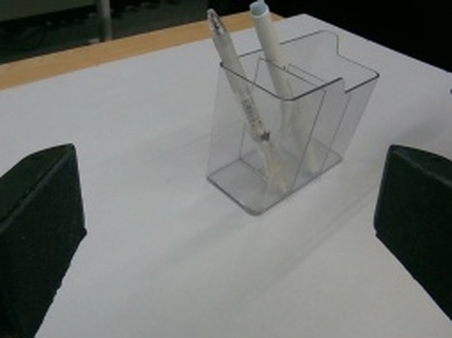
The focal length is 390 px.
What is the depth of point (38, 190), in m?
0.080
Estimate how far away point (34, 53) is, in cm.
189.9
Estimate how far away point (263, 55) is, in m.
0.283
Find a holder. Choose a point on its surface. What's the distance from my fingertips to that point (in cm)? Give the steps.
Where the fingertips would meet: at (236, 191), depth ≈ 11.2 cm
Holder: at (261, 170), depth ≈ 27.6 cm
Ahead = object depth − fingertip depth = 27.6 − 11.2 = 16.4 cm
Right of the fingertips ≈ 3.2 cm
Down from the fingertips ≈ -1.2 cm
Distance = √(ahead² + right² + down²) = √(16.4² + 3.2² + (-1.2)²) = 16.8 cm
